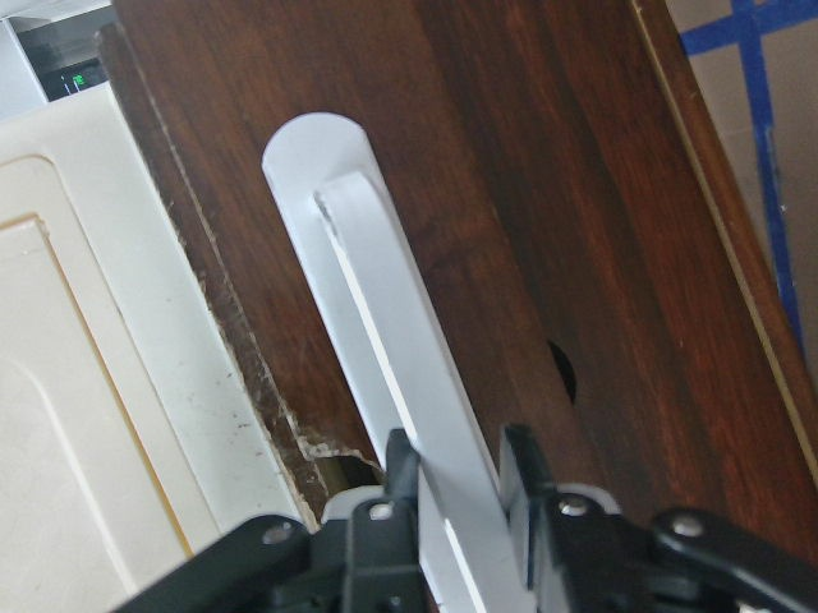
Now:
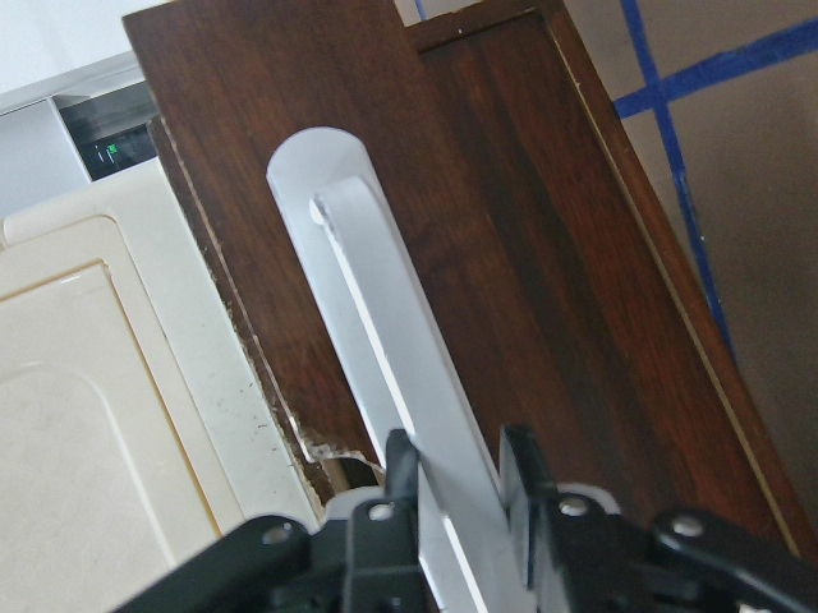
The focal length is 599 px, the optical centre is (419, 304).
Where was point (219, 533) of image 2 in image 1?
[191, 551]
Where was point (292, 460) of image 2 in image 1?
[280, 467]
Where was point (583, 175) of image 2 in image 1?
[640, 124]
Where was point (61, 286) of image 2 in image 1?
out of view
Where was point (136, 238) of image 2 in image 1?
[80, 186]
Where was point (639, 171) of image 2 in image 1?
[707, 122]
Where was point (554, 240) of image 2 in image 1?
[602, 204]
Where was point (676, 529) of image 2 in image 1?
on the gripper
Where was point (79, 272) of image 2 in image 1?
[7, 229]
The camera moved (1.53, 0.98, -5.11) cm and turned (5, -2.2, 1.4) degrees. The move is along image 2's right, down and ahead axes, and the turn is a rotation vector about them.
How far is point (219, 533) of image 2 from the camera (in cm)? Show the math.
Match in image 1: (191, 551)
Lens distortion: small
Corrected for the turn = (191, 551) rotated by (-5, 2.2, -1.4) degrees = (215, 616)
Shift in y = 616 − 533 = 83 px
Pixels from centre = 616 − 304 = 312 px
Depth = (focal length × move down − pixels from centre × move ahead) / shift = (599 × 0.98 − 312 × (-5.11)) / 83 = (587.02 − (-1594.32)) / 83 = 2181.34 / 83 = 26.3 cm
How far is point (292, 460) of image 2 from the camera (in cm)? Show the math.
Match in image 1: (280, 467)
Lens distortion: small
Corrected for the turn = (280, 467) rotated by (-5, 2.2, -1.4) degrees = (305, 526)
Shift in y = 526 − 460 = 66 px
Pixels from centre = 526 − 304 = 222 px
Depth = (focal length × move down − pixels from centre × move ahead) / shift = (599 × 0.98 − 222 × (-5.11)) / 66 = (587.02 − (-1134.42)) / 66 = 1721.44 / 66 = 26.1 cm
